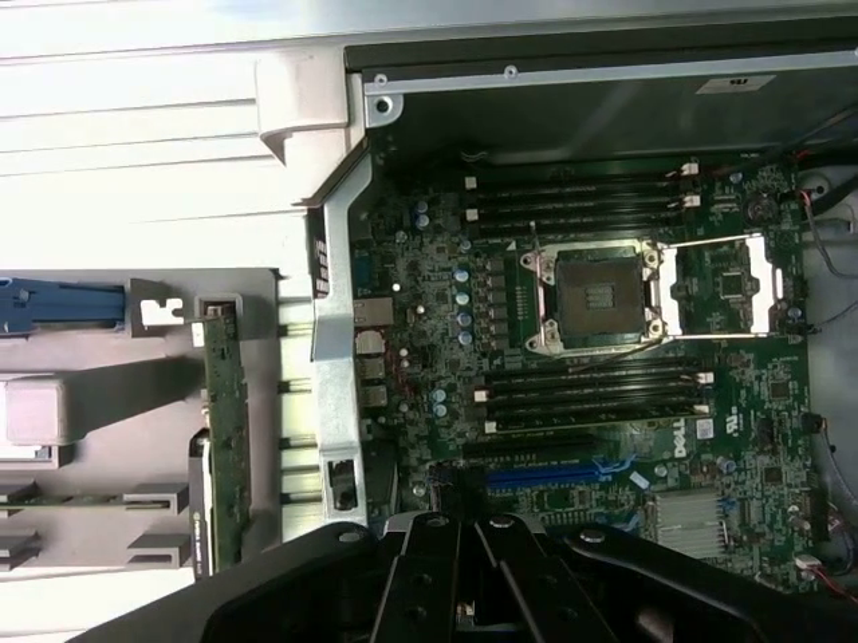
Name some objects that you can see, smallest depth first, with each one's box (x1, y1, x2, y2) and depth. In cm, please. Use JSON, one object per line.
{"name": "blue plastic part", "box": [0, 277, 125, 335], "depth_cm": 24.3}
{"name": "blue plastic part", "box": [353, 256, 373, 289], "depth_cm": 34.4}
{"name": "black RAM slot", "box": [493, 403, 696, 433], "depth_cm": 34.6}
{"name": "blue plastic part", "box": [487, 454, 635, 490], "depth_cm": 35.1}
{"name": "CPU socket", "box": [520, 240, 664, 355], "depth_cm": 35.1}
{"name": "black RAM slot", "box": [487, 380, 698, 414], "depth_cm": 35.1}
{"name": "black RAM slot", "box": [484, 356, 704, 384], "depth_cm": 35.2}
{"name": "silver metal heatsink", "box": [656, 489, 725, 559], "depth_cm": 35.2}
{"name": "green computer motherboard", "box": [351, 155, 826, 591], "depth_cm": 35.3}

